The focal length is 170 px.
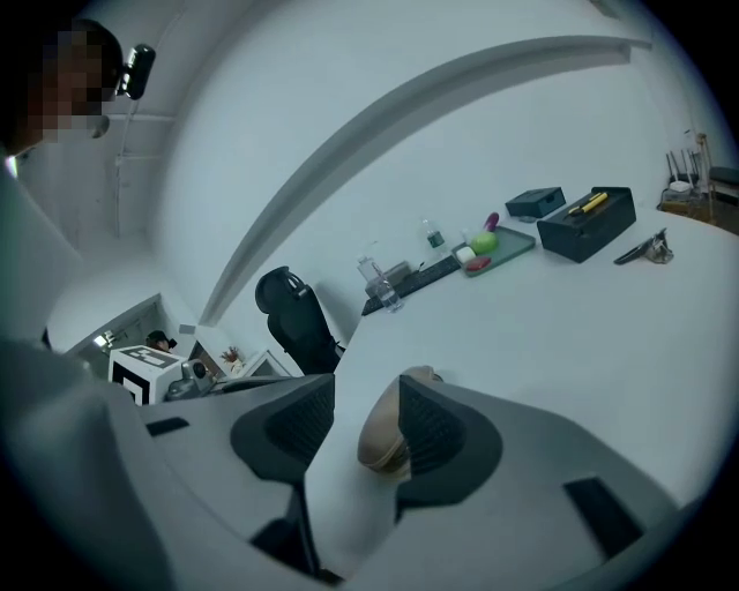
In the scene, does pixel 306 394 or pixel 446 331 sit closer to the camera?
pixel 306 394

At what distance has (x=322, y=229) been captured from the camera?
918 millimetres

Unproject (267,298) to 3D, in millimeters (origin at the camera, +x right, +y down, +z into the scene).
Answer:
(-429, 34, 696)

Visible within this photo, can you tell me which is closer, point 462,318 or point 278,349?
point 462,318

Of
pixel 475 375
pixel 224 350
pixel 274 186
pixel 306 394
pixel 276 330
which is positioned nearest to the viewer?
pixel 306 394

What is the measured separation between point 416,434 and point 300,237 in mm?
1063

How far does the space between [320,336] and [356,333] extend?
1.119ft

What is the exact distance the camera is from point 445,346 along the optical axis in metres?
0.322

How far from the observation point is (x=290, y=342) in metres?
0.657

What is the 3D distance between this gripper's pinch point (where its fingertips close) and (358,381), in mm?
333

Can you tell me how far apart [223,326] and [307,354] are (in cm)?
172.6

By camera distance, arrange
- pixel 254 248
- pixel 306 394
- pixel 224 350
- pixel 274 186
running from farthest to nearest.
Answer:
pixel 224 350 → pixel 254 248 → pixel 274 186 → pixel 306 394

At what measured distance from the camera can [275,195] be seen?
2.461 feet

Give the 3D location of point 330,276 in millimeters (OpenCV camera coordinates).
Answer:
(-214, -85, 1031)

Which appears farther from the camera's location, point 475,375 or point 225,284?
point 225,284

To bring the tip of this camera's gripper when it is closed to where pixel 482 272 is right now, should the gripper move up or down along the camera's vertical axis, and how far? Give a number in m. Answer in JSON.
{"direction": "up", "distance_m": 0.104}

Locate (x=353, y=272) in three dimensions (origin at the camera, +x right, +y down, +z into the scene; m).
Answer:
(-0.071, -0.100, 0.981)

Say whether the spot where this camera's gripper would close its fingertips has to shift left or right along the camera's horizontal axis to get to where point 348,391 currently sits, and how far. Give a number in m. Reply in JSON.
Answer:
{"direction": "left", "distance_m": 0.036}

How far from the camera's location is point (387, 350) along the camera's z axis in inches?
17.22

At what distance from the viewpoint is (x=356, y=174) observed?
754 mm

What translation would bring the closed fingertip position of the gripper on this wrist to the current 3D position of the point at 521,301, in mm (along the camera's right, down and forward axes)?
(310, -31, 167)

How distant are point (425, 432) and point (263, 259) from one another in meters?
1.316

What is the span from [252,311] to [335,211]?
117.0 cm

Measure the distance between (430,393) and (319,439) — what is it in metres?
0.062

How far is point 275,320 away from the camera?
0.622 meters

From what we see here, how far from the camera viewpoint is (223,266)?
1.058 meters

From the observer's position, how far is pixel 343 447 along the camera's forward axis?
0.799 ft
